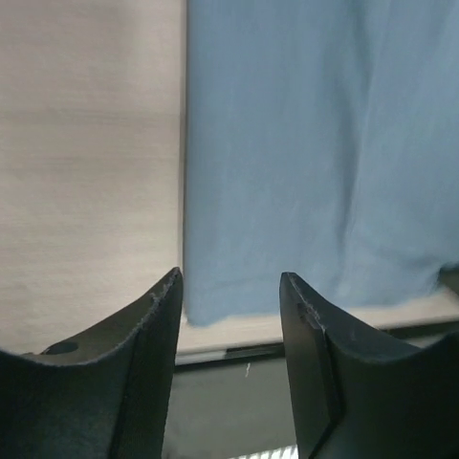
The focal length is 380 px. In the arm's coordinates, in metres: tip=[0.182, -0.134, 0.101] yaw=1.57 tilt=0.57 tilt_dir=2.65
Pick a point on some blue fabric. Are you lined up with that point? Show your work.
Blue fabric: at (346, 119)
Where the gripper would land: (191, 208)
Gap right in the image ~ 0.100 m
Gap up in the image ~ 0.051 m
Image right, in the arm's axes = (cos(yaw), sin(yaw)) = (cos(1.57), sin(1.57)) = (0.001, 1.000)
Image up, in the arm's axes = (-sin(yaw), cos(yaw)) = (-1.000, 0.001)
Move = gap right * image right + gap up * image up = 0.100 * (0.001, 1.000) + 0.051 * (-1.000, 0.001) = (-0.051, 0.100) m
New position = tip + move = (0.182, -0.134) + (-0.051, 0.100) = (0.131, -0.034) m
Distance to move = sqrt((-0.051)**2 + 0.100**2) = 0.112 m
Lined up (within 0.02 m)? 0.112 >= 0.02, so no
